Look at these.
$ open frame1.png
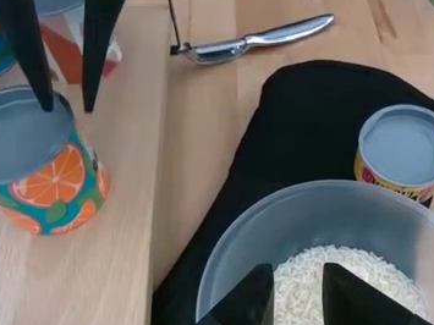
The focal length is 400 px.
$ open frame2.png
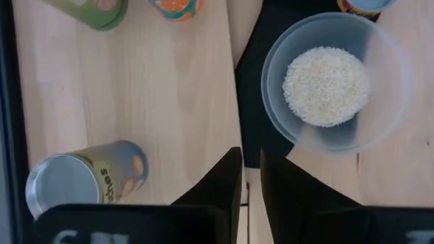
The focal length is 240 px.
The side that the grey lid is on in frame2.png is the left.
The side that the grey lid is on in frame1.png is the right.
